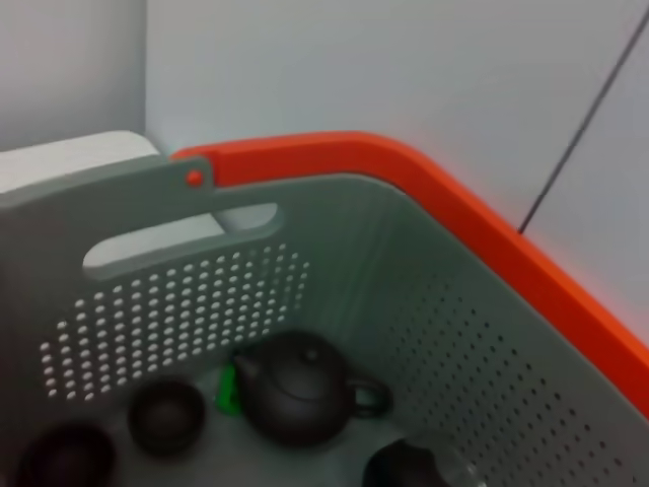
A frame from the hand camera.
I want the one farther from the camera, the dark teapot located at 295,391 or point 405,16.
That would be the dark teapot located at 295,391.

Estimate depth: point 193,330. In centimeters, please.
Around 39.7 cm.

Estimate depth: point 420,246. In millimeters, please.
I'd say 365 mm.

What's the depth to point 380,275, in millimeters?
Estimated at 395 mm.

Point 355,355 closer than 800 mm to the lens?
Yes.

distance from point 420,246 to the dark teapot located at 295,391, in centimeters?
My estimate is 12.7 cm.

